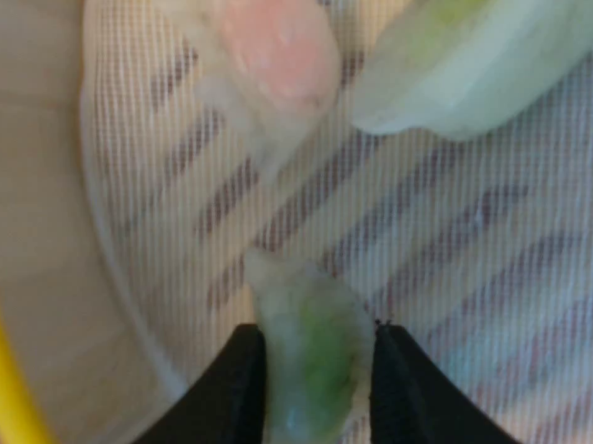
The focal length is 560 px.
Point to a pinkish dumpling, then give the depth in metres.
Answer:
[280, 54], 0.108 metres

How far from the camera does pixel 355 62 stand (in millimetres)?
108

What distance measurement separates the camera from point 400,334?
0.109 meters

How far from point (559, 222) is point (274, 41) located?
6.4 cm

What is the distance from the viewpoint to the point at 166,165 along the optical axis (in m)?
0.117

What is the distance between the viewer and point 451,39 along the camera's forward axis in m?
0.089

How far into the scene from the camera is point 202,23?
11.1 centimetres

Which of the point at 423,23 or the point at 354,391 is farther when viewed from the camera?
the point at 354,391

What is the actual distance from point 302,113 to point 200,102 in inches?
0.83

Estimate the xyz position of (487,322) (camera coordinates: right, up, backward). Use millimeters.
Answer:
(38, -20, -111)

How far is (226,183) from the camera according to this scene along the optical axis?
0.117 m

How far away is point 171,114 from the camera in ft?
0.381

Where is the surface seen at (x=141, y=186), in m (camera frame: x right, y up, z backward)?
(-0.032, 0.007, -0.118)

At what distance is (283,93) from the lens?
11.0 centimetres

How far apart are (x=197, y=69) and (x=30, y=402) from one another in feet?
0.220

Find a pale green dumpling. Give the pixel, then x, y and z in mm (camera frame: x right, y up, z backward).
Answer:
(311, 358), at (3, -27, -110)

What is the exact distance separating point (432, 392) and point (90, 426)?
5.8 cm
